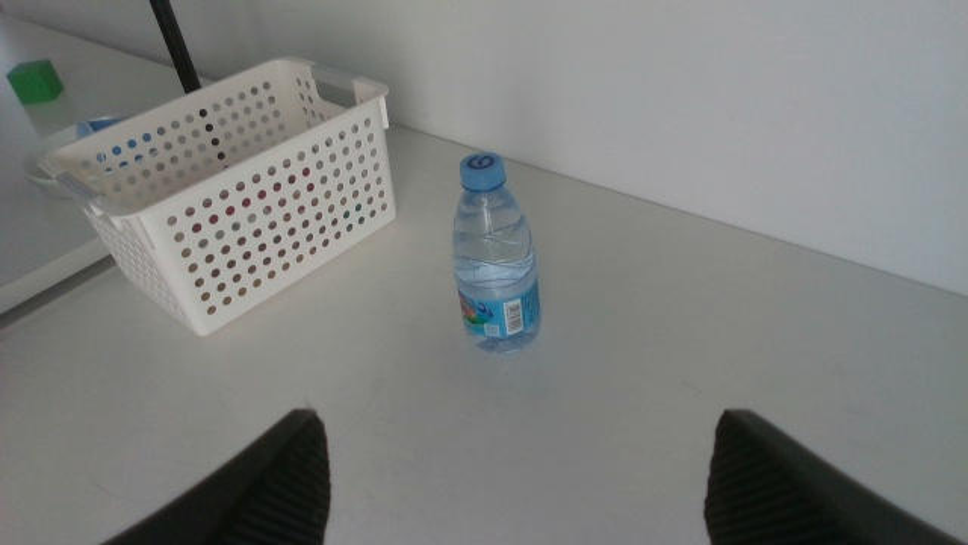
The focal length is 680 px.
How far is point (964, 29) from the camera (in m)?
0.450
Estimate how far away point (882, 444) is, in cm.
46.1
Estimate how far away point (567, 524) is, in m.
0.444
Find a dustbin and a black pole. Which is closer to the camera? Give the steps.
Dustbin: pixel (229, 188), depth ≈ 54.5 cm
Black pole: pixel (174, 47), depth ≈ 76.9 cm
Depths: 54.5 < 76.9
Closer to the camera: dustbin
